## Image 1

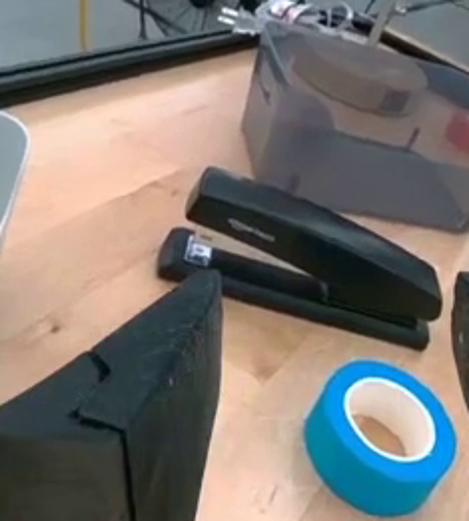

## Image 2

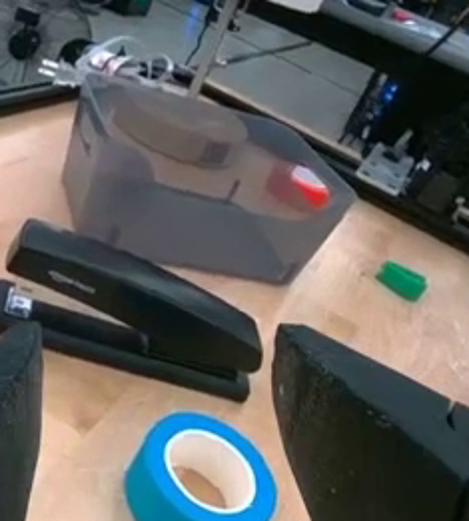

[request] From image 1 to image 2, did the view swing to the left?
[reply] no
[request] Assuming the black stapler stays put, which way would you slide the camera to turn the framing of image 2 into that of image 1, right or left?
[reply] left
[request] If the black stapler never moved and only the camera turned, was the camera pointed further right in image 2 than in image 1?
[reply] yes
